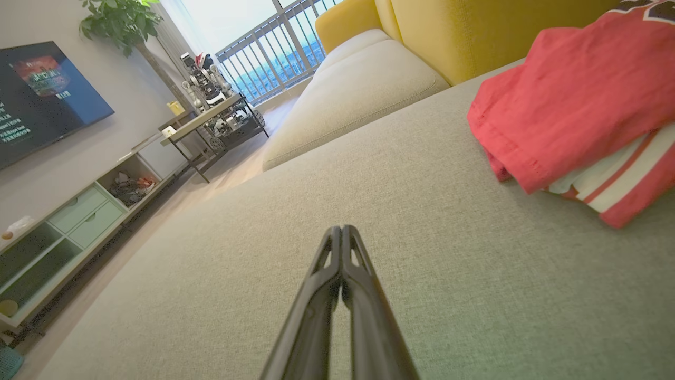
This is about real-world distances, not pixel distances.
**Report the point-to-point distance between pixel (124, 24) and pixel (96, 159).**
1.51 m.

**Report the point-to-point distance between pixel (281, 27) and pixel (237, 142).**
1.83 m.

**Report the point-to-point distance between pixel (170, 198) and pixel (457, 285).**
2.84 m.

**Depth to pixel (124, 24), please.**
2.57 m.

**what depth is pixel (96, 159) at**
2.24 m.

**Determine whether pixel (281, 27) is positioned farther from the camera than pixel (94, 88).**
Yes.

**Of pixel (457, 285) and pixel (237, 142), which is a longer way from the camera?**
Pixel (237, 142).

